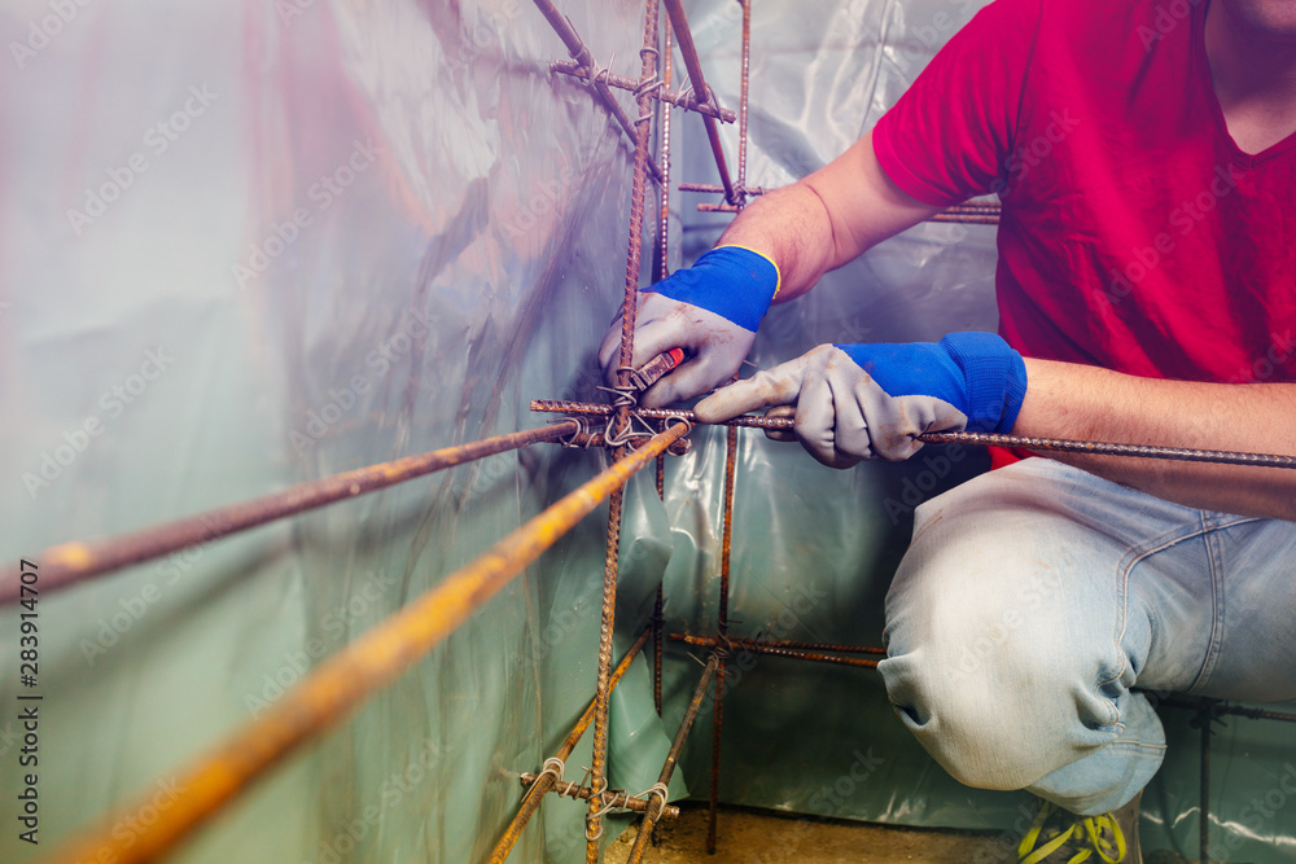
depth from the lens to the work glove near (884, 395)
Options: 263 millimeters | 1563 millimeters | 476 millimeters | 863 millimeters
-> 476 millimeters
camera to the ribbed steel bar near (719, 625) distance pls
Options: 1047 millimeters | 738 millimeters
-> 738 millimeters
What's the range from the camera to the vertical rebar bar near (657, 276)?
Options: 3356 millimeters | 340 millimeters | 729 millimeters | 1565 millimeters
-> 729 millimeters
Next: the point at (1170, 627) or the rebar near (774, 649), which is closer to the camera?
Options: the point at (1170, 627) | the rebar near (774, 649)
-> the point at (1170, 627)
